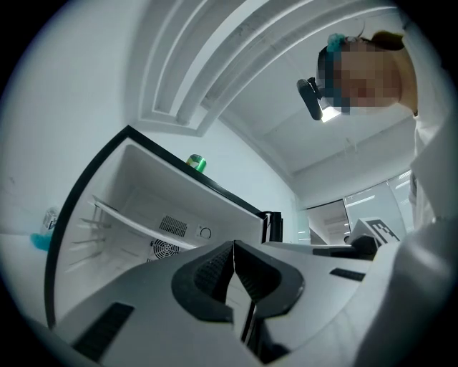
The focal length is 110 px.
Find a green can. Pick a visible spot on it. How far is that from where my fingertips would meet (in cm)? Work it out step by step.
Where the fingertips would meet: pixel (237, 233), depth ≈ 11.0 cm
Green can: pixel (196, 163), depth ≈ 31.7 cm
Forward = object depth - fingertip depth = 31.7 - 11.0 = 20.7 cm
Right of the fingertips ≈ -11.0 cm
Down from the fingertips ≈ -11.5 cm
Total distance = sqrt(forward^2 + right^2 + down^2) = sqrt(20.7^2 + (-11.0)^2 + (-11.5)^2) = 26.1 cm
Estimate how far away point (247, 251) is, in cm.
8.2
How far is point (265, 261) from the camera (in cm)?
6.2
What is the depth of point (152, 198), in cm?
30.7
